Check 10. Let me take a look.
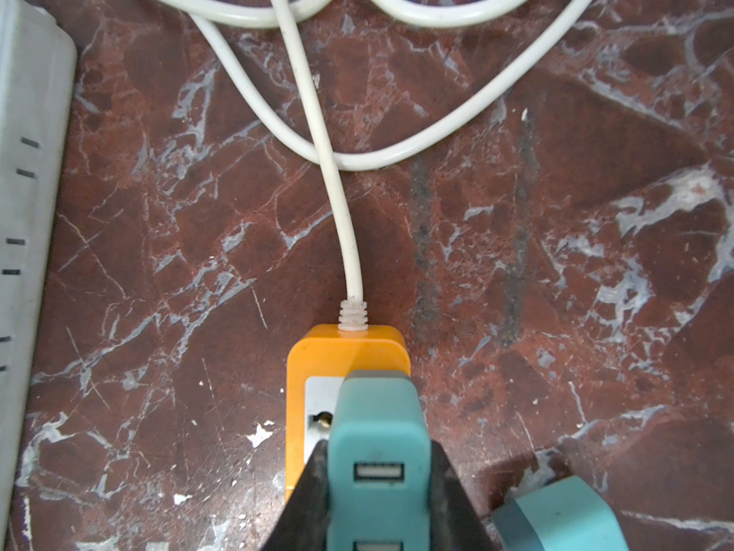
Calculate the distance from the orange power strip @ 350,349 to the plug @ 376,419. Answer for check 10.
4.5 centimeters
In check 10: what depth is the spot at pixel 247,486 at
15.5 centimeters
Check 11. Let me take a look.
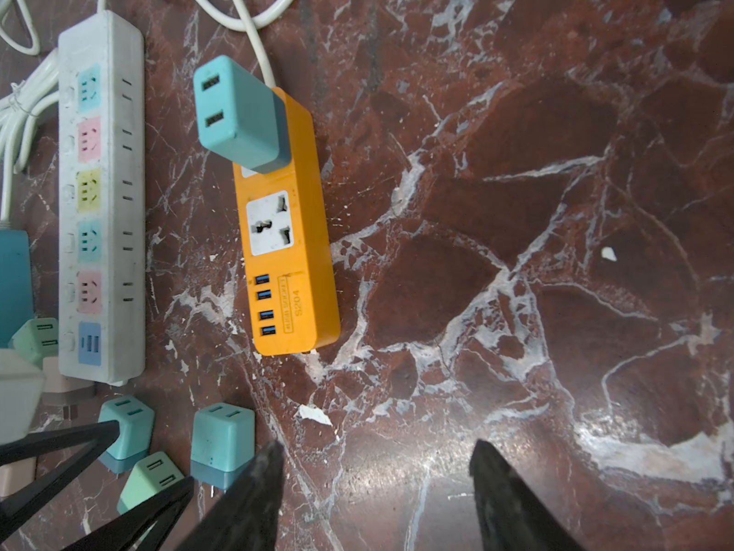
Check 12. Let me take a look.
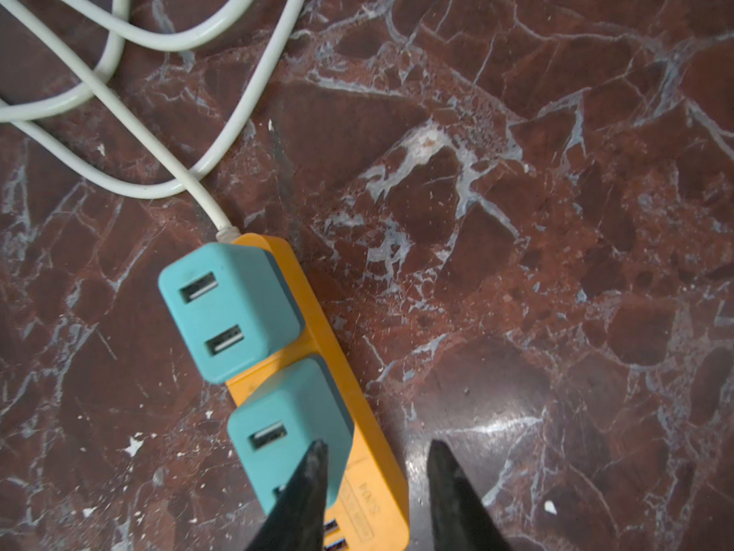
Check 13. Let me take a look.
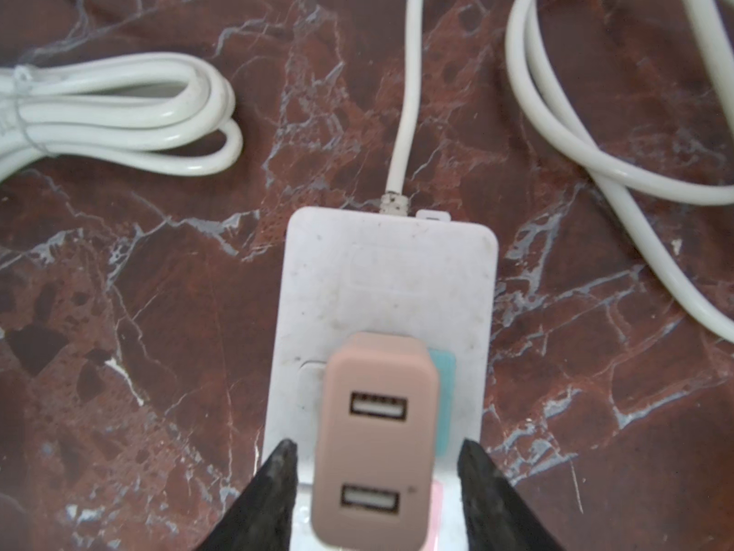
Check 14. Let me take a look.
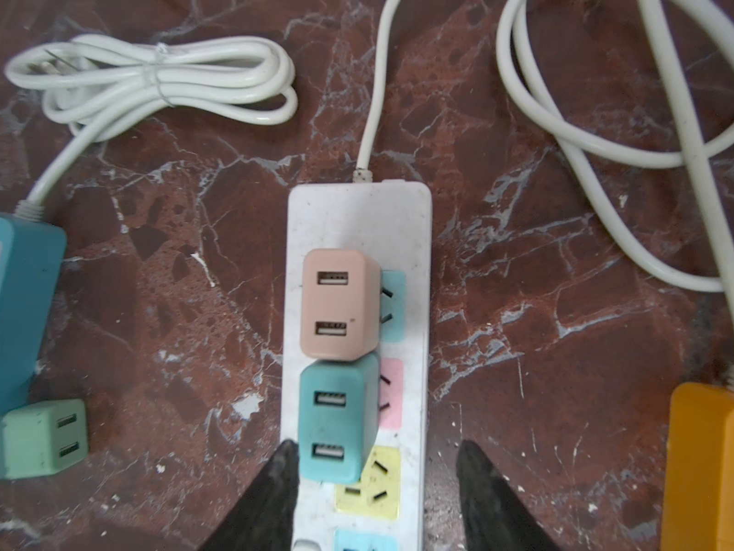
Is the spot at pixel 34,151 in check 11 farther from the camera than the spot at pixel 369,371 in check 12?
Yes
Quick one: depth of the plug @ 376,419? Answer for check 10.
7.9 centimeters
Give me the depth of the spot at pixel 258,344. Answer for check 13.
14.7 centimeters
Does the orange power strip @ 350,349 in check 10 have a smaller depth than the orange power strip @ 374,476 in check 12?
Yes
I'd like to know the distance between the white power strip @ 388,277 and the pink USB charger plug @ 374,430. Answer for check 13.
5.6 centimeters
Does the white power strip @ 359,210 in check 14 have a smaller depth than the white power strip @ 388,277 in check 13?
No
